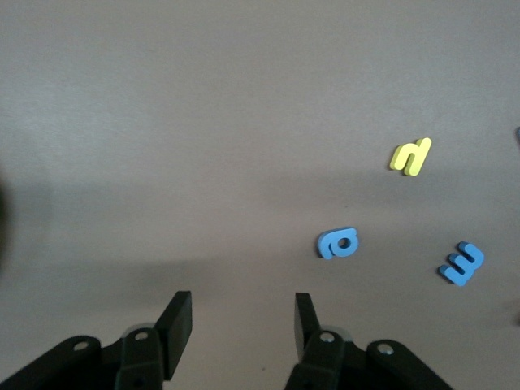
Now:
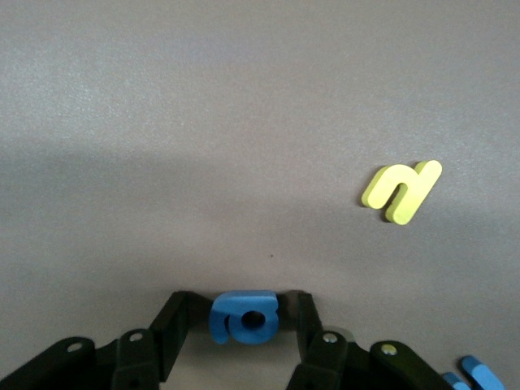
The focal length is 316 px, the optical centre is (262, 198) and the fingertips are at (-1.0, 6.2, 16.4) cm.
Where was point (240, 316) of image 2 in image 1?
[336, 242]
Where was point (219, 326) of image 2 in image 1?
[327, 249]
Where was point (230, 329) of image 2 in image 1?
[332, 250]
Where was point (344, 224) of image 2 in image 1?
[383, 181]
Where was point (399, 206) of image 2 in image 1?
[411, 166]
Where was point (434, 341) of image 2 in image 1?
[441, 238]
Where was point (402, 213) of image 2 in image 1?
[414, 169]
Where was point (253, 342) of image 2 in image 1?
[346, 254]
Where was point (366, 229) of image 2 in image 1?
[395, 182]
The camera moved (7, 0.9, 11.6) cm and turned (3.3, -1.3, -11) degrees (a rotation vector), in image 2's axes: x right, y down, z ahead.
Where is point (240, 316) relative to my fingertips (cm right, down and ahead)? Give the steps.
Same point in image 1: (336, 242)
Lens distortion: small
Corrected for the turn = (336, 242) rotated by (-3.3, 1.3, 11) degrees = (333, 275)
Parallax in x = 333 - 240 = 93 px
Pixels from centre = 333 - 262 = 71 px
Depth = (focal length * move right - pixels from centre * move ahead) / parallax = (316 * 7 - 71 * 11.6) / 93 = (2212 - 823.6) / 93 = 1388.4 / 93 = 14.9 cm
Right of the camera = (x - centre x) * depth / focal length = (240 - 262) * 14.9 / 316 = -1.0 cm
Down from the camera = (y - centre y) * depth / focal length = (316 - 198) * 14.9 / 316 = 5.6 cm
From the fingertips = (right, down, depth) - fingertips = (-1.0, 5.6, 14.9) - (-1.0, 6.2, 16.4) = (0.0, -0.6, -1.5) cm
Between the fingers? yes
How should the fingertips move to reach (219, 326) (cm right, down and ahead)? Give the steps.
Same point in image 1: (327, 249)
Lens distortion: small
Corrected for the turn = (327, 249) rotated by (-3.3, 1.3, 11) degrees = (322, 280)
Parallax in x = 322 - 219 = 103 px
Pixels from centre = 322 - 262 = 60 px
Depth = (focal length * move right - pixels from centre * move ahead) / parallax = (316 * 7 - 60 * 11.6) / 103 = (2212 - 696) / 103 = 1516 / 103 = 14.7 cm
Right of the camera = (x - centre x) * depth / focal length = (219 - 262) * 14.7 / 316 = -2.0 cm
Down from the camera = (y - centre y) * depth / focal length = (326 - 198) * 14.7 / 316 = 6.0 cm
From the fingertips = (right, down, depth) - fingertips = (-2.0, 6.0, 14.7) - (-1.0, 6.2, 16.4) = (-1.0, -0.2, -1.7) cm
Between the fingers? yes
